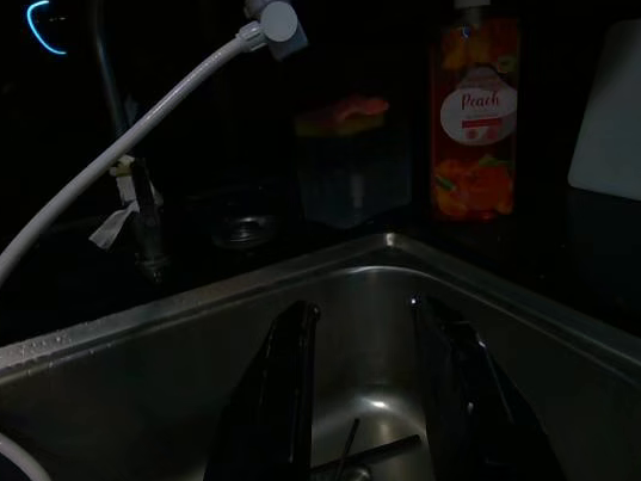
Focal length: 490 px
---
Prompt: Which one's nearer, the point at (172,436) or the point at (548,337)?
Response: the point at (548,337)

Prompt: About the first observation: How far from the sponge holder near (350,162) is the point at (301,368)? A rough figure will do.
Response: about 47 centimeters

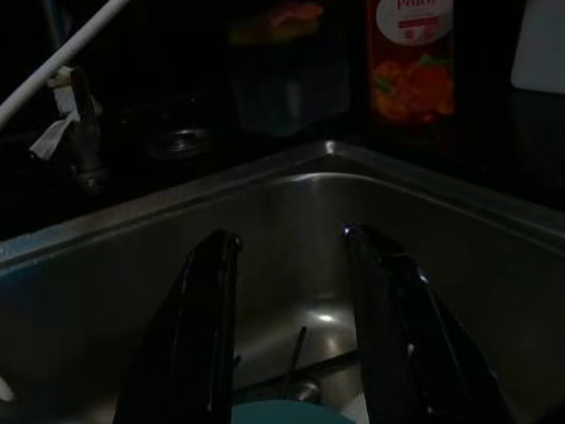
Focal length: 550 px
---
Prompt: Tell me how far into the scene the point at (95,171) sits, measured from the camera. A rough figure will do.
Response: about 55 centimeters

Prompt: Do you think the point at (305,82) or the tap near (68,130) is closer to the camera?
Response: the tap near (68,130)

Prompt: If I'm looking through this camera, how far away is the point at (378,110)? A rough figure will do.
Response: about 59 centimeters

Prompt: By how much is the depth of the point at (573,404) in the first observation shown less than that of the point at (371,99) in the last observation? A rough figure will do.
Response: 23 centimeters

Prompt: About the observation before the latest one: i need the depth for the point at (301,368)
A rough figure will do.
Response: about 8 centimeters

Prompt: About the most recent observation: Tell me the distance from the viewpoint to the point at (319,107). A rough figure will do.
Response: about 63 centimeters

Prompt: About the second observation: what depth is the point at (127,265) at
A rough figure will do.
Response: about 53 centimeters

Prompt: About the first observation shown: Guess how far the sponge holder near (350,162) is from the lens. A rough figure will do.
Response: about 53 centimeters

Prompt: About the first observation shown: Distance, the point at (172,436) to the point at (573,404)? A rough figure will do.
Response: about 38 centimeters

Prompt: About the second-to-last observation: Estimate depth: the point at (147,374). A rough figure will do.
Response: about 47 centimeters

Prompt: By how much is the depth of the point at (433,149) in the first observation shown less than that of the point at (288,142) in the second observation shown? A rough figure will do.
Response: 10 centimeters

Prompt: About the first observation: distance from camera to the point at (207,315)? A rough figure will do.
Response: about 48 centimeters

